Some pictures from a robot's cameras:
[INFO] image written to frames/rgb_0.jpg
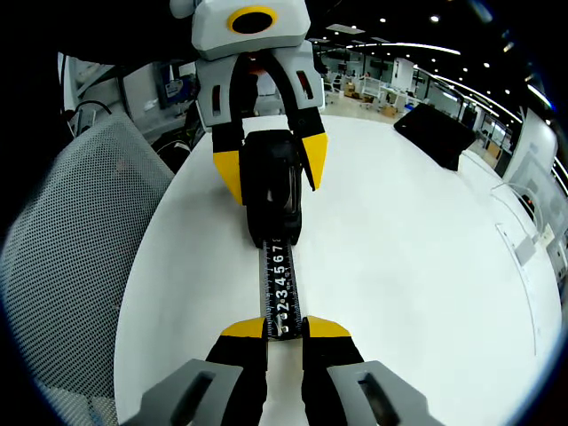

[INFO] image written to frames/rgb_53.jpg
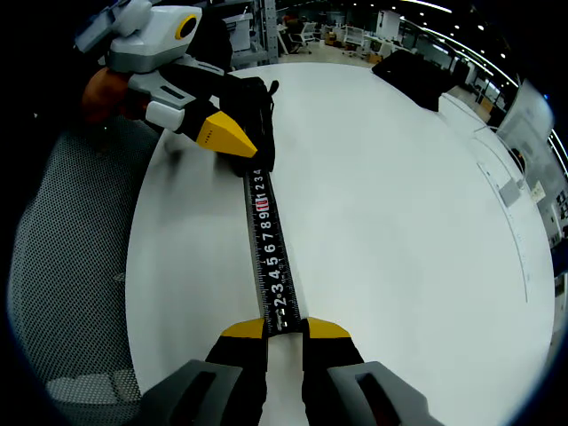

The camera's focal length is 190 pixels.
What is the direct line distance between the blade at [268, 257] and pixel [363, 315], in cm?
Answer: ~8.6 centimetres
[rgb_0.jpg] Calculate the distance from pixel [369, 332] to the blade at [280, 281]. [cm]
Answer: I'd say 8.1 centimetres.
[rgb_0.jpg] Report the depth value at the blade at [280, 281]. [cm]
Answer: Roughly 13.3 centimetres.
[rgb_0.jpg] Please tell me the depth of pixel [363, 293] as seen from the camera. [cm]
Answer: Close to 13.9 centimetres.
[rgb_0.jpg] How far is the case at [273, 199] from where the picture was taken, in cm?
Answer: I'd say 13.8 centimetres.
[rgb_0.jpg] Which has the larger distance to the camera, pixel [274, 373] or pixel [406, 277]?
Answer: Pixel [406, 277] is farther.
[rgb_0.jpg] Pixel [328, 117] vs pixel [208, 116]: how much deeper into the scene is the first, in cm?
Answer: The gap is 33.8 centimetres.
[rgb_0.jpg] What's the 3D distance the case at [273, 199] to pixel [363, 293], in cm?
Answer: I get 10.6 centimetres.
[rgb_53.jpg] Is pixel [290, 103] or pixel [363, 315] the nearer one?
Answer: pixel [363, 315]
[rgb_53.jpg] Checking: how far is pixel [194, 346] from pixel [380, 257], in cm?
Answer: Somewhere around 17.1 centimetres.
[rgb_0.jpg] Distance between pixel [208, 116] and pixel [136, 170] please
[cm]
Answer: About 17.9 centimetres.
